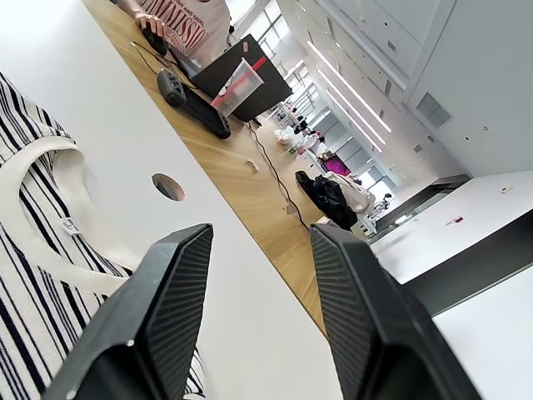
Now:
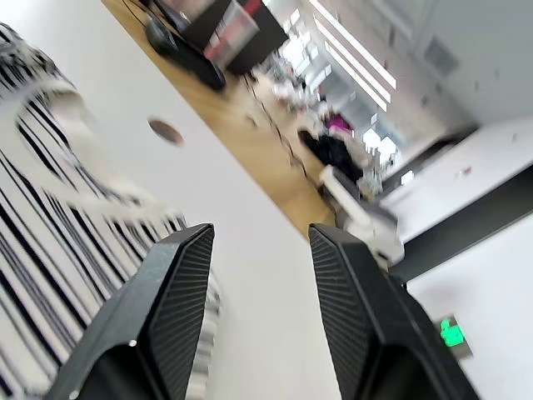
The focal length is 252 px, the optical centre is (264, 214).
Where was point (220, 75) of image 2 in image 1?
[225, 125]
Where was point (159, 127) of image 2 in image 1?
[162, 185]
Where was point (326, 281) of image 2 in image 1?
on the gripper
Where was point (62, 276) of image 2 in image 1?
[47, 370]
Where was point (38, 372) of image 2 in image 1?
out of view
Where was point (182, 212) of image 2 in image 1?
hidden
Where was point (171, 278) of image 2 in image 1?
on the gripper
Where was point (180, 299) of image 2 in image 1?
on the gripper
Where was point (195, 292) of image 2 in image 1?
on the gripper
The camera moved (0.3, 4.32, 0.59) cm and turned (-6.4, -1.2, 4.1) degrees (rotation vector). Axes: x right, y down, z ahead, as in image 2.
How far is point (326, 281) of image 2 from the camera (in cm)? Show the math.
In image 1: it moves with the camera, so can't triangulate
Depth ≈ 8.0 cm
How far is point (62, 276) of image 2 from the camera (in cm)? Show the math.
In image 1: (47, 370)
Lens distortion: small
With the camera's turn undone = (47, 370) rotated by (6.4, 1.2, -4.1) degrees = (79, 345)
Disparity in y = 345 - 276 = 69 px
Pixels from centre = 345 - 214 = 131 px
Depth = (focal length * move down - pixels from centre * move ahead) / disparity = (252 * 4.32 - 131 * 0.59) / 69 = (1088.64 - 77.29) / 69 = 1011.35 / 69 = 14.7 cm
